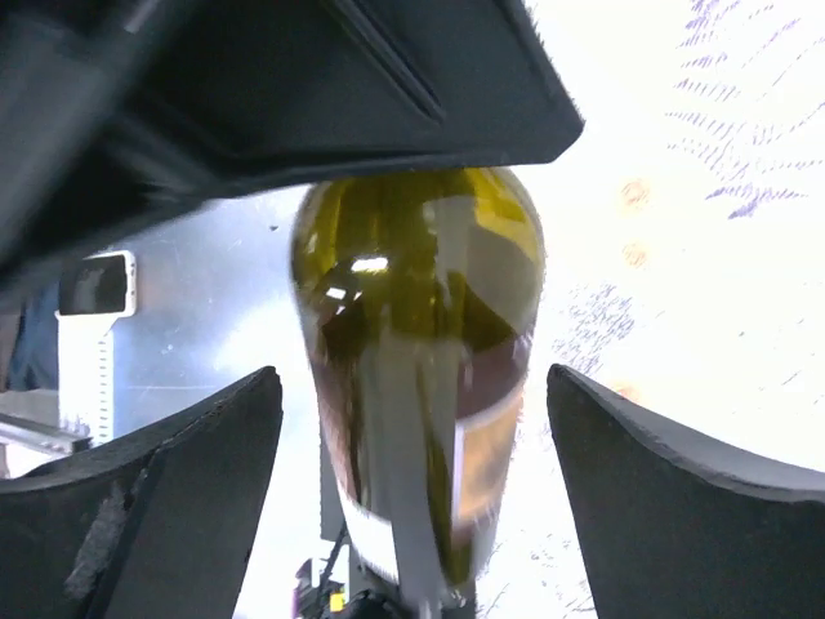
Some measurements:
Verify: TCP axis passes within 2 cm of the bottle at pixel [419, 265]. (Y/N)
N
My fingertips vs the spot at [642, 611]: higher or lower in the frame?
higher
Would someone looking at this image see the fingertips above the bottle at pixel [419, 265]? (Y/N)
N
